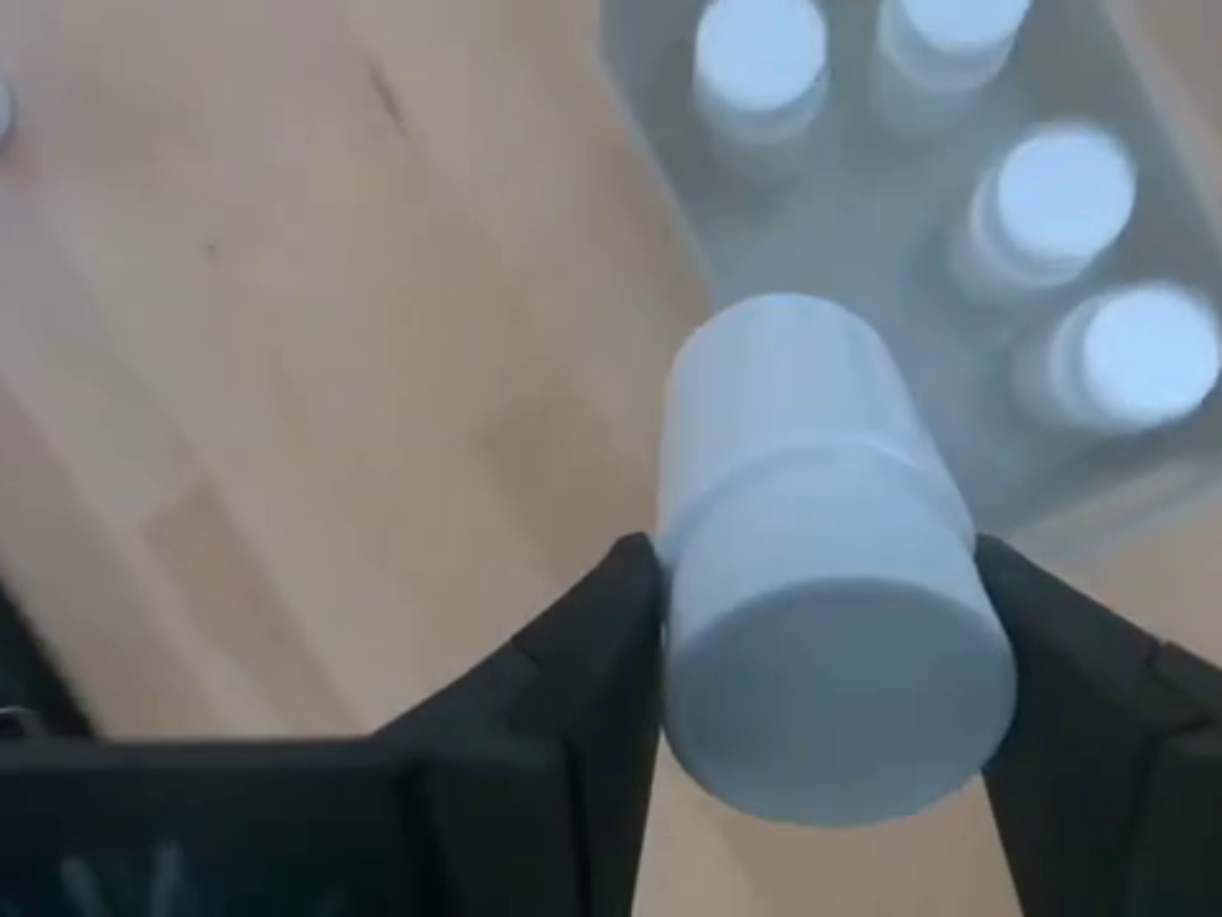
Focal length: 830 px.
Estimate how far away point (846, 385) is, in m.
0.116
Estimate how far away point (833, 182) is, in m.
0.299
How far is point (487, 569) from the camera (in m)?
0.312
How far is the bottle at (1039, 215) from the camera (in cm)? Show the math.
Actual span ≈ 3.8 cm
Edge pixels: (995, 164), (1084, 266)
Span in the image = sqrt((1084 - 995)^2 + (266 - 164)^2) = 135 px
Depth = focal length * actual span / span in the image = 830 * 3.8 / 135 = 23.4 cm
